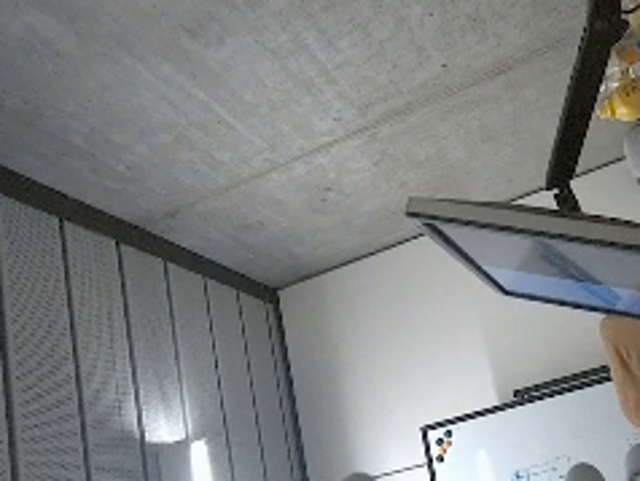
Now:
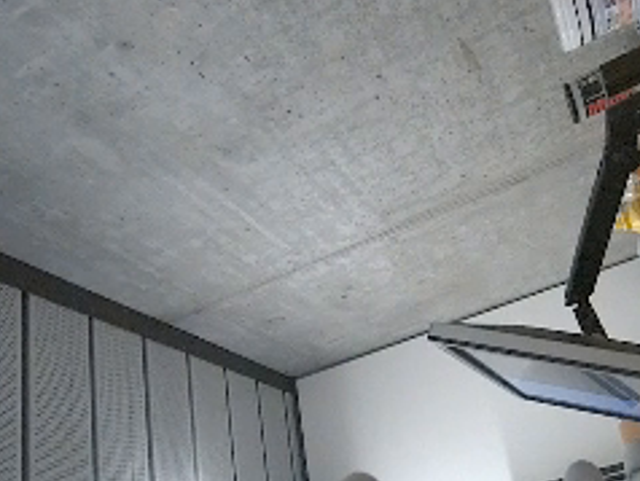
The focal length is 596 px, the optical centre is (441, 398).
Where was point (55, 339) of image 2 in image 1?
[25, 243]
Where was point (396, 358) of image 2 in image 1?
[379, 267]
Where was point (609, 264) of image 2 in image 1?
[592, 160]
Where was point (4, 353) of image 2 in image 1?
out of view
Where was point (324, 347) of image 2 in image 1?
[305, 256]
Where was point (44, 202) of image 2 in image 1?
[2, 90]
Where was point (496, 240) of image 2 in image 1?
[479, 138]
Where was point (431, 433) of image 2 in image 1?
[415, 342]
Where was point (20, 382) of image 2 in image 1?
out of view
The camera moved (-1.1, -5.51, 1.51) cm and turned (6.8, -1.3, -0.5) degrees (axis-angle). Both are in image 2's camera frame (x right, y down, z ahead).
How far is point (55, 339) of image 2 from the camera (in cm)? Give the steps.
In image 1: (25, 243)
Lens distortion: small, but non-square pixels can throw off triangulation
Estimated depth ≈ 161.8 cm
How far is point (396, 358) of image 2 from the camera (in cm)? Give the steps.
In image 1: (379, 267)
Lens distortion: small, but non-square pixels can throw off triangulation
Estimated depth ≈ 260.5 cm
